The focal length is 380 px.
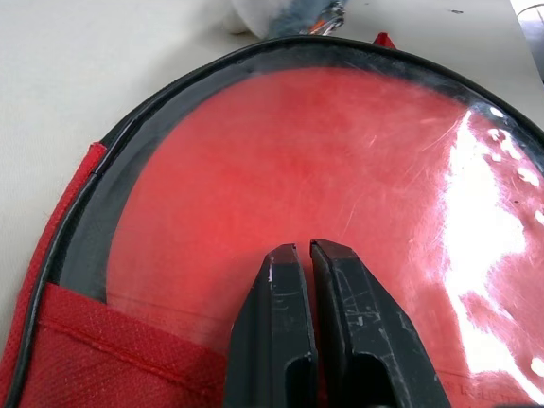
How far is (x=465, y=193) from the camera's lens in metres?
0.127

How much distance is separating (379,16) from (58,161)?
0.595 ft

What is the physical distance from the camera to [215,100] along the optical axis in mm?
139

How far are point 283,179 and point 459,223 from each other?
0.059m

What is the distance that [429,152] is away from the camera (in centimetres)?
13.7

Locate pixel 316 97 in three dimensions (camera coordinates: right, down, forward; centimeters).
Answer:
(1.7, -4.2, 14.7)

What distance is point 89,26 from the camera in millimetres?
188

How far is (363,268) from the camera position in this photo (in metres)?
0.084

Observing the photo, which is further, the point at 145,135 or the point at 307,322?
the point at 145,135

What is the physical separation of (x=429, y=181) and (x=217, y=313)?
0.085 metres

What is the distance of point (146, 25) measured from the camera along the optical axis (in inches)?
7.57

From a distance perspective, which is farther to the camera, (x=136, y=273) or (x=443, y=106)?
(x=443, y=106)

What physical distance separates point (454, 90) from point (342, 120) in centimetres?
6.0

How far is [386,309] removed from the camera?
2.75 inches

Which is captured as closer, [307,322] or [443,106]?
[307,322]

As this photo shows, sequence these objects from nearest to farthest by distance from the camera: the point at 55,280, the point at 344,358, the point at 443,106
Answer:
1. the point at 344,358
2. the point at 55,280
3. the point at 443,106

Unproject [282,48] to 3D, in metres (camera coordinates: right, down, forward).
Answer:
(0.004, -0.067, 0.160)

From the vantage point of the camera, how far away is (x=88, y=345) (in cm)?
8.1

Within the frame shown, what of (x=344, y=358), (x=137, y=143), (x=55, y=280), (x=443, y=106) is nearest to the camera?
(x=344, y=358)

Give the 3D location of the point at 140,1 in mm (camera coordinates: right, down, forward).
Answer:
(-73, -112, 204)

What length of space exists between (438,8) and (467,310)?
0.192 m

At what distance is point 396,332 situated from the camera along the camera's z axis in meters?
0.064

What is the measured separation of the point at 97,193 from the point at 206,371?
0.060 metres
